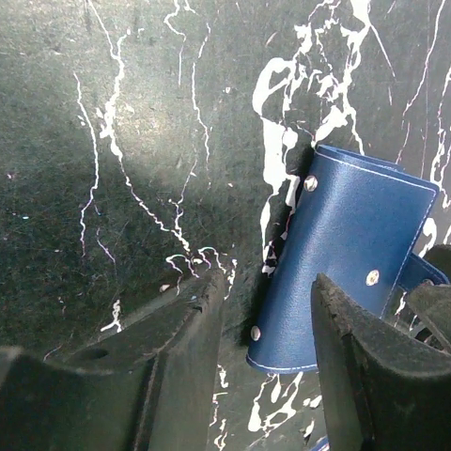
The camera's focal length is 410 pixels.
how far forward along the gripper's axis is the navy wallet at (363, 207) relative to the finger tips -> approximately 0.039 meters
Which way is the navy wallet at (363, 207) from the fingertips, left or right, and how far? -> right: 0.042 meters
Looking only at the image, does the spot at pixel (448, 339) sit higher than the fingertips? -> no
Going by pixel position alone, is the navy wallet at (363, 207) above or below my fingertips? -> above
